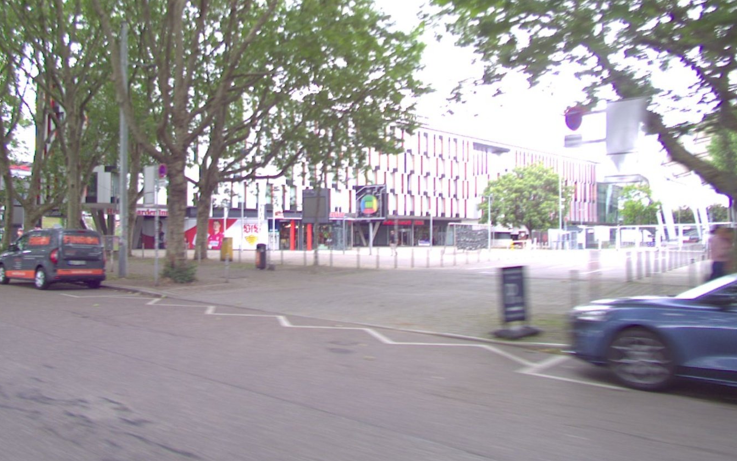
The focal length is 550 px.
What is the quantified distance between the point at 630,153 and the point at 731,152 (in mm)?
1517

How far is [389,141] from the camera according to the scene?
88.0 ft

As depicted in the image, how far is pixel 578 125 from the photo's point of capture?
9.17 m

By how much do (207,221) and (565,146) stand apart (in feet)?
69.7

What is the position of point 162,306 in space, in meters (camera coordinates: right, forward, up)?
(-4.86, 12.53, -1.74)

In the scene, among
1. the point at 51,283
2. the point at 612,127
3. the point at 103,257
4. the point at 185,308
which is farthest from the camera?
the point at 103,257

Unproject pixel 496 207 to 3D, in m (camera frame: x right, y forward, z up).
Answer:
(16.52, 74.69, 2.92)

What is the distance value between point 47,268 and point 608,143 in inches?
559

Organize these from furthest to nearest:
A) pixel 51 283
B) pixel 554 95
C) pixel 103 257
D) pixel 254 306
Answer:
pixel 554 95
pixel 103 257
pixel 51 283
pixel 254 306

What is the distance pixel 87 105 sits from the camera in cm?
3529

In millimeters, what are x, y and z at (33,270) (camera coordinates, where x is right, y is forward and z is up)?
(-9753, 14979, -1162)

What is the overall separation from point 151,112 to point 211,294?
45.0 ft

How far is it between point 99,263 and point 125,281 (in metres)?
2.59

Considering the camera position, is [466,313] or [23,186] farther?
[23,186]

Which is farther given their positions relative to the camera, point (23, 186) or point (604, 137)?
point (23, 186)

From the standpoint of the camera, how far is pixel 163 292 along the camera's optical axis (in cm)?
1509

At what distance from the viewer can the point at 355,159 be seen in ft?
94.0

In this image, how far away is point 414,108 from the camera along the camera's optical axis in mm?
22848

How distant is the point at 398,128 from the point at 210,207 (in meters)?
10.4

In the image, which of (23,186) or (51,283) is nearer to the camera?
(51,283)

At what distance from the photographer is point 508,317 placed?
1127 centimetres

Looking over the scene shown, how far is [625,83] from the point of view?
684 inches

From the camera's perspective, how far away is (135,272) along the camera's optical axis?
22.5 m
